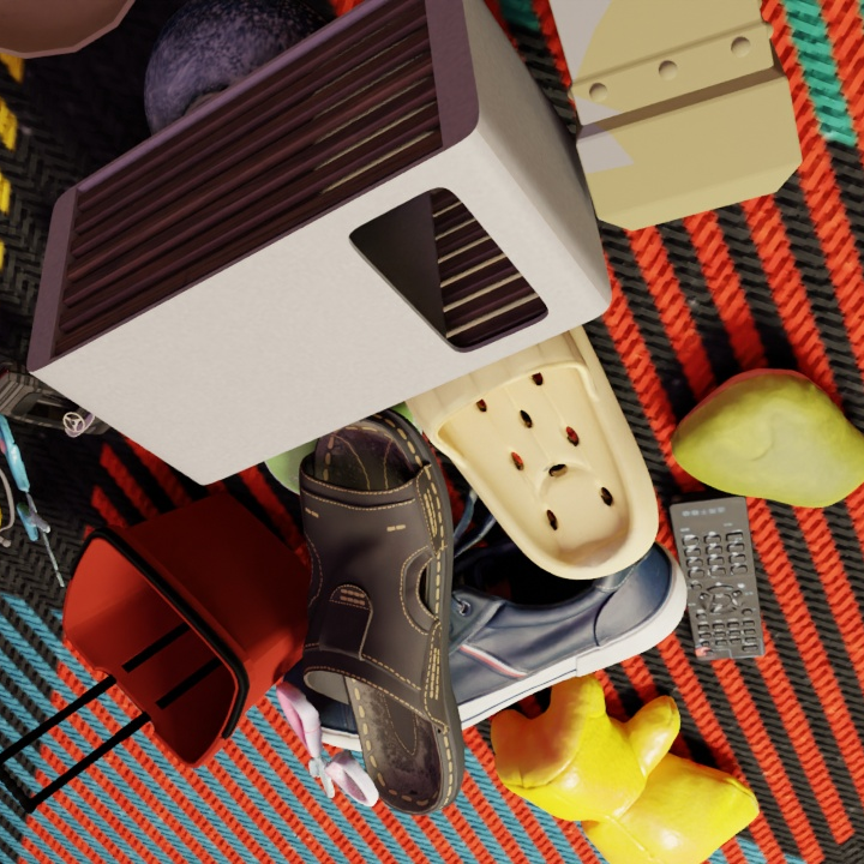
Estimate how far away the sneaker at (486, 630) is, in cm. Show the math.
Edges: (314, 705), (670, 554)
Physical size across the line of sight ≈ 25.2 cm
Size in pixels = √((670 − 314)² + (705 − 554)²) = 387 px
Focal length ≈ 1100 px
Depth = focal length × physical size ÷ size in pixels = 1100 × 25.2 ÷ 387 = 71.6 cm
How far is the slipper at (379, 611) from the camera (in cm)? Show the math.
Edges: (384, 411), (400, 811)
Physical size across the line of sight ≈ 23.4 cm
Size in pixels = √((400 − 384)² + (811 − 411)²) = 400 px
Depth = focal length × physical size ÷ size in pixels = 1100 × 23.4 ÷ 400 = 64.3 cm
